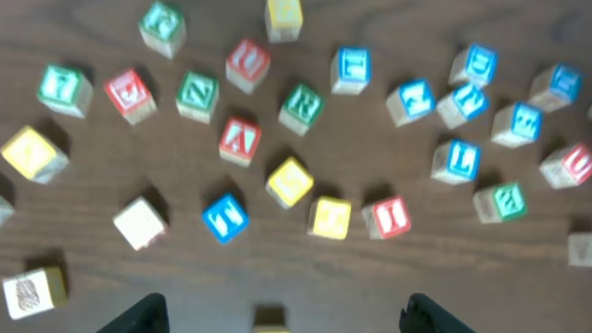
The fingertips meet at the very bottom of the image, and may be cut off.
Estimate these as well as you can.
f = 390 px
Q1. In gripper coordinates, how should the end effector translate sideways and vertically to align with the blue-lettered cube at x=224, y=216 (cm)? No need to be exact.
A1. 5 left; 10 down

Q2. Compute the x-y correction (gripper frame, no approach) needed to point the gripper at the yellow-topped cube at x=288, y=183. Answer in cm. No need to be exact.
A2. 1 right; 8 down

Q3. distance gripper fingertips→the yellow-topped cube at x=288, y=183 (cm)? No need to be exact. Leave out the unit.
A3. 25

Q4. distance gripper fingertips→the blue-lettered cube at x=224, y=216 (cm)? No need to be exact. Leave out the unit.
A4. 24

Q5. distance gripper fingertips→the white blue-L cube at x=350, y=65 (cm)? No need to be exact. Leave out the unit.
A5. 31

